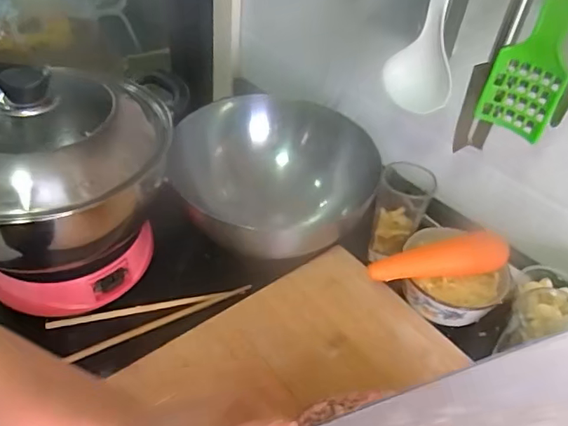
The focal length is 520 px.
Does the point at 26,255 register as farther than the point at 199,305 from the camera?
No

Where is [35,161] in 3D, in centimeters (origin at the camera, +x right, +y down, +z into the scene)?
(-23.0, -4.8, 47.0)

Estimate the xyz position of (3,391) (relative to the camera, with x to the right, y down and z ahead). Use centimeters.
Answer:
(-16.2, 10.3, 29.7)

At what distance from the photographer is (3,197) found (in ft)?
1.49

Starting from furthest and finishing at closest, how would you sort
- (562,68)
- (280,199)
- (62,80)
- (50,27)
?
(50,27)
(280,199)
(62,80)
(562,68)

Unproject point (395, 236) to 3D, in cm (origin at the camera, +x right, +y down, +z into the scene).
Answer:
(14.2, 3.0, 67.1)

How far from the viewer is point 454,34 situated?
627mm

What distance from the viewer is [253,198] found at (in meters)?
0.69

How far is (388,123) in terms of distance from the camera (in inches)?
30.26

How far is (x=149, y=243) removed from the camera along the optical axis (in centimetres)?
62.1

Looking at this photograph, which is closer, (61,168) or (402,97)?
(61,168)

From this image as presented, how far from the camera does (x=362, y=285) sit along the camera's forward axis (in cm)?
63.5

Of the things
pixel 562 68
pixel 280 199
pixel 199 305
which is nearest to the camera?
pixel 562 68

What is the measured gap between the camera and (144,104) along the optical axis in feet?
1.95

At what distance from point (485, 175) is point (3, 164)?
1.839 feet

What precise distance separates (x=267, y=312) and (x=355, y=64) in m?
0.35

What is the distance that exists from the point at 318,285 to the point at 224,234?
13.6 cm

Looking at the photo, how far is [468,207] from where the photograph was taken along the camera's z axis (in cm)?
70.3

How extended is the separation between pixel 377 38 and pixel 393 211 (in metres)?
0.23

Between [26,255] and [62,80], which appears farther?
[62,80]

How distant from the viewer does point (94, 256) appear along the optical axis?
54.6 cm

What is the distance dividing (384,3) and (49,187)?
0.46 m

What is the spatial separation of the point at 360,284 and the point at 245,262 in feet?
0.77
